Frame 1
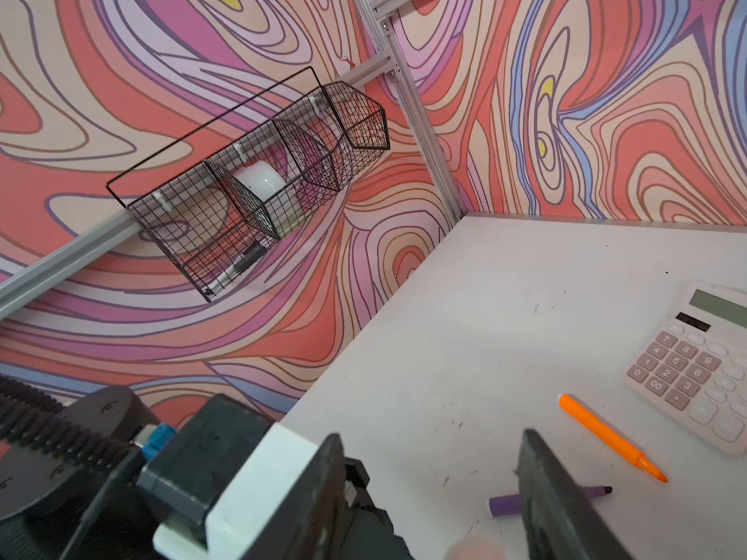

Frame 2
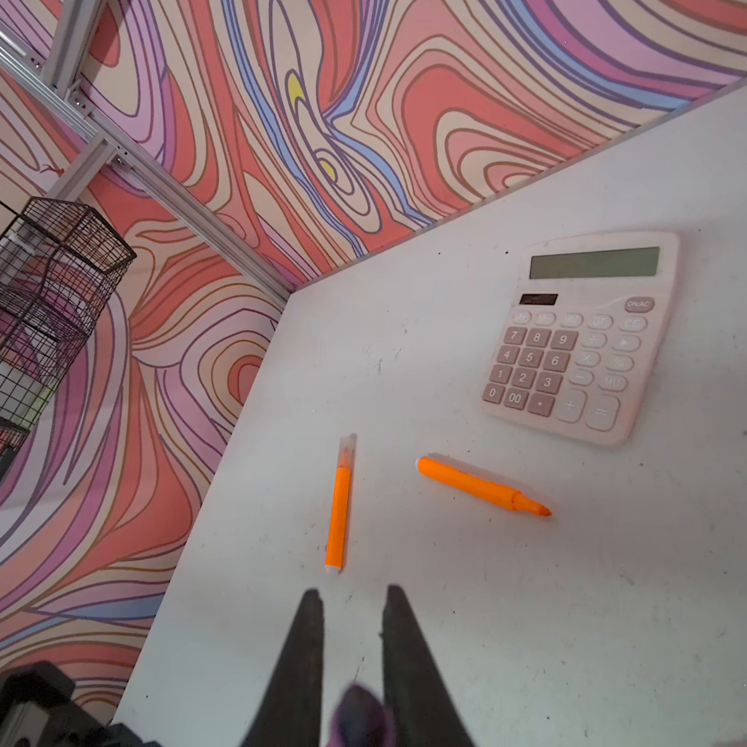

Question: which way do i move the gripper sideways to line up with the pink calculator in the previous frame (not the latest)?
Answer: Right.

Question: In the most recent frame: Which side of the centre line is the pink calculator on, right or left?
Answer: Right.

